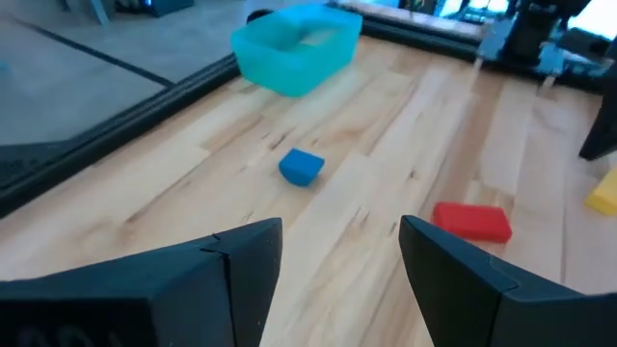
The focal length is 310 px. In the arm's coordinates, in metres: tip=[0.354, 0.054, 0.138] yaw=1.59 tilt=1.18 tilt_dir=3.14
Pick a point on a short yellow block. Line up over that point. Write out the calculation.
Short yellow block: at (601, 200)
Going straight down, the gripper lands: below the picture
Gap right in the picture ≈ 0.285 m
Gap up in the picture ≈ 0.144 m
Picture right, in the arm's axes = (cos(yaw), sin(yaw)) = (cos(1.59), sin(1.59)) = (-0.019, 1.000)
Picture up, in the arm's axes = (-sin(yaw), cos(yaw)) = (-1.000, -0.019)
Move = gap right × picture right + gap up × picture up = 0.285 × (-0.019, 1.000) + 0.144 × (-1.000, -0.019) = (-0.149, 0.282) m
Target = tip + move = (0.354, 0.054) + (-0.149, 0.282) = (0.205, 0.336) m
Length of the move = √((-0.149)² + 0.282²) = 0.319 m
Already lined up (within 0.02 m)? 0.319 ≥ 0.02, so no
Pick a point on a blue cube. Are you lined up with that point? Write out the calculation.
Blue cube: at (301, 165)
Going straight down, the gripper lands: below the picture
Gap right in the picture ≈ -0.015 m
Gap up in the picture ≈ 0.173 m
Picture right, in the arm's axes = (cos(yaw), sin(yaw)) = (cos(1.59), sin(1.59)) = (-0.019, 1.000)
Picture up, in the arm's axes = (-sin(yaw), cos(yaw)) = (-1.000, -0.019)
Move = gap right × picture right + gap up × picture up = -0.015 × (-0.019, 1.000) + 0.173 × (-1.000, -0.019) = (-0.173, -0.018) m
Target = tip + move = (0.354, 0.054) + (-0.173, -0.018) = (0.181, 0.036) m
Length of the move = √((-0.173)² + (-0.018)²) = 0.174 m
Lined up (within 0.02 m)? 0.174 ≥ 0.02, so no
